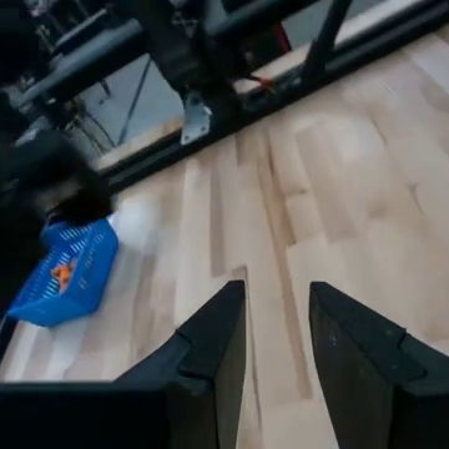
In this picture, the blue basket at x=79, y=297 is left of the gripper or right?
left

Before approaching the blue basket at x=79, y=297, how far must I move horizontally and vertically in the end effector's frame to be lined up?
7.9 inches to the left, then 7.2 inches down

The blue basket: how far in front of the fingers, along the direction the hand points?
12.5 inches

